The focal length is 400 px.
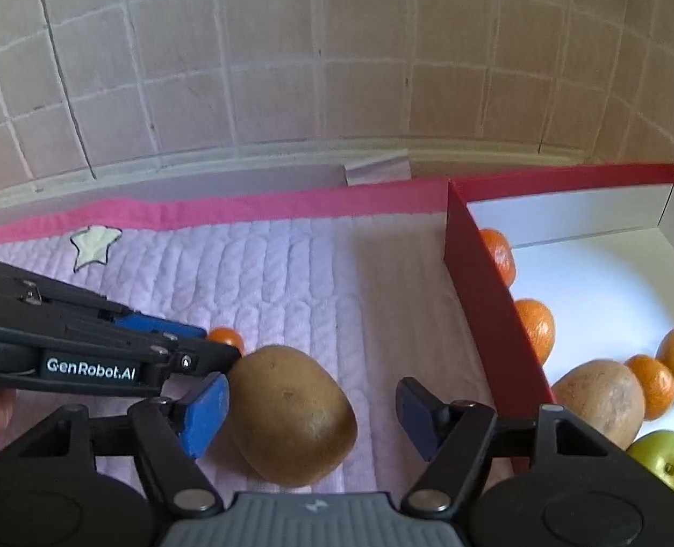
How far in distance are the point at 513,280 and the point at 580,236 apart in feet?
0.320

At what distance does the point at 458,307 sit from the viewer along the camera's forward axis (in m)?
0.251

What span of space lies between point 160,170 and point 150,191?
23 mm

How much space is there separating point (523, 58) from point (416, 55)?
0.104 metres

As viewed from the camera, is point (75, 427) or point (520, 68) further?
point (520, 68)

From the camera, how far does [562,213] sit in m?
0.260

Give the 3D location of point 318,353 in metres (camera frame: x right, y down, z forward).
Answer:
(-0.010, 0.046, 0.225)

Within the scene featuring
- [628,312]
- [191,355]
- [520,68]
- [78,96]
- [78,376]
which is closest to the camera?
[78,376]

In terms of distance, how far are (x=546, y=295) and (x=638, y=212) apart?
0.427 feet

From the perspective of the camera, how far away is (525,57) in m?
0.297

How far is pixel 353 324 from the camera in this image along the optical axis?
0.240 meters

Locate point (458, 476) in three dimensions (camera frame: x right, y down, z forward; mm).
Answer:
(22, 36, 62)

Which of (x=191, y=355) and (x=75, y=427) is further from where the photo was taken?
(x=191, y=355)

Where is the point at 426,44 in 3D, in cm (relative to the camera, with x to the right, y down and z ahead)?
(7.7, -19.1, 29.0)

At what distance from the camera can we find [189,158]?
343mm

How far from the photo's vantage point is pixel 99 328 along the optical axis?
0.427 ft

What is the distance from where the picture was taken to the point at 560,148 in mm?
366

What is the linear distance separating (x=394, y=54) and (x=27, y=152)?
0.364m

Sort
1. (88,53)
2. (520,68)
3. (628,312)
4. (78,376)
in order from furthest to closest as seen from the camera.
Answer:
(520,68) → (88,53) → (628,312) → (78,376)

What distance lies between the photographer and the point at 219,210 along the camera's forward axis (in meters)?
0.321

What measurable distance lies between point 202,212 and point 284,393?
0.685 feet

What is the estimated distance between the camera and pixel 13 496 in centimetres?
4.1

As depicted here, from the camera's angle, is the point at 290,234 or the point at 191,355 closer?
the point at 191,355
